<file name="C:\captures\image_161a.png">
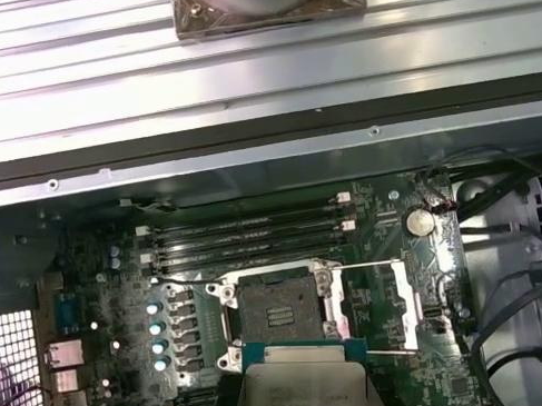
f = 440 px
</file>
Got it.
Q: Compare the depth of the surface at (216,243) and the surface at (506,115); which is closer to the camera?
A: It's the surface at (506,115).
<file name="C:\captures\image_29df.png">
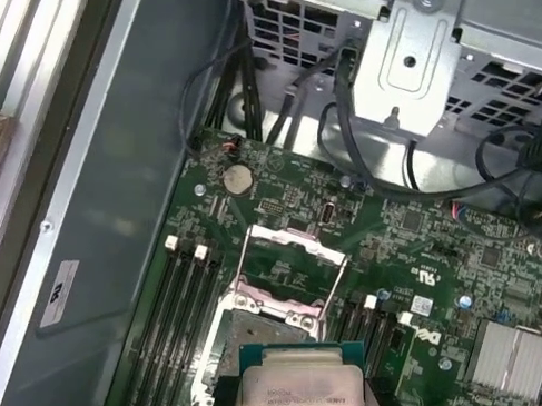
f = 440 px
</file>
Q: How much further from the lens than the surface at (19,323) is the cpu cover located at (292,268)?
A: Close to 5.7 inches.
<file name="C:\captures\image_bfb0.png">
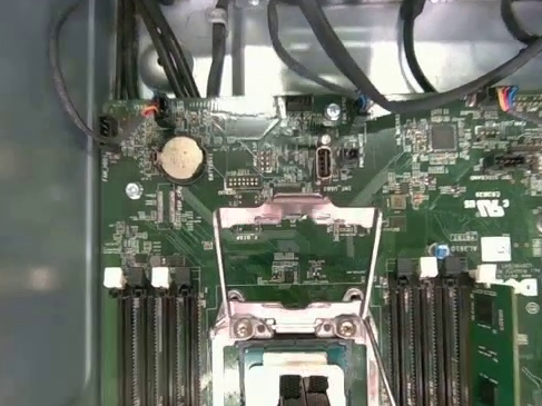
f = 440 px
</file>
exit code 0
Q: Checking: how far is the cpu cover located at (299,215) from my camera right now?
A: The depth is 8.1 inches.
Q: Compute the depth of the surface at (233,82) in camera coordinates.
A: Close to 9.0 inches.
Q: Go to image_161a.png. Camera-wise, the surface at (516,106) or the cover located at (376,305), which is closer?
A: The surface at (516,106), by the look of it.
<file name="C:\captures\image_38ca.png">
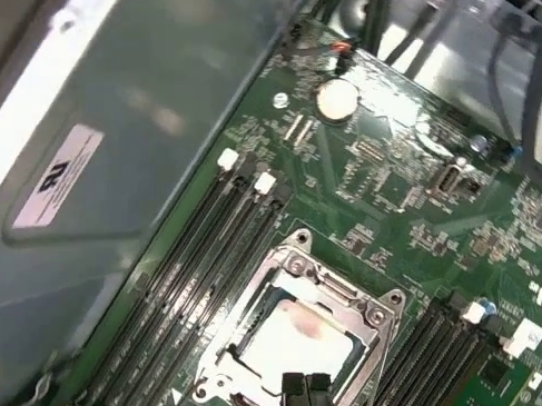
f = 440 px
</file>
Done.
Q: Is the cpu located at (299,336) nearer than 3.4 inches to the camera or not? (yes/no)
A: no
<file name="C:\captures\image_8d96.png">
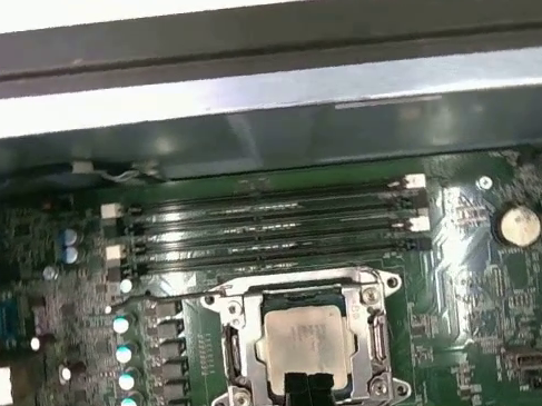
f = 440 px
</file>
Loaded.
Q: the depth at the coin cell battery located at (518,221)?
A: It's 8.6 inches away.
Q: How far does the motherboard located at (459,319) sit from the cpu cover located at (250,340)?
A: That's roughly 4.2 inches.
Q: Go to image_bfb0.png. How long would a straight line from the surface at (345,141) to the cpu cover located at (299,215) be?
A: Straight line: 1.6 inches.
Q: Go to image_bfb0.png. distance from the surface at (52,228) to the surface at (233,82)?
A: roughly 4.4 inches
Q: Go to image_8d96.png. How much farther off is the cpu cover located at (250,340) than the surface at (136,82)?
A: 5.4 inches farther.
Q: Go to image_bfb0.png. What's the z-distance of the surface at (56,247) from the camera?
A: The surface at (56,247) sits about 6.9 inches away.
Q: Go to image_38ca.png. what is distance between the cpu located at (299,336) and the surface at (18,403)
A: Roughly 5.1 inches in a straight line.
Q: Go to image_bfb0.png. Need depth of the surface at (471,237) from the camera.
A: The surface at (471,237) sits about 8.0 inches away.
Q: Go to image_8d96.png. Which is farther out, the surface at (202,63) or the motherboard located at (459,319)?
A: I'd go with the motherboard located at (459,319).
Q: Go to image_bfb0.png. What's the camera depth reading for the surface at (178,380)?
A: 7.8 inches or so.
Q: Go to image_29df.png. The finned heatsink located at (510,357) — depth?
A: That's 10.9 inches.
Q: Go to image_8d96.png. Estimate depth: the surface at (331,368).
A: Close to 8.4 inches.
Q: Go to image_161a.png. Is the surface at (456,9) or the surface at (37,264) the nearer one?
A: Closer: the surface at (37,264)
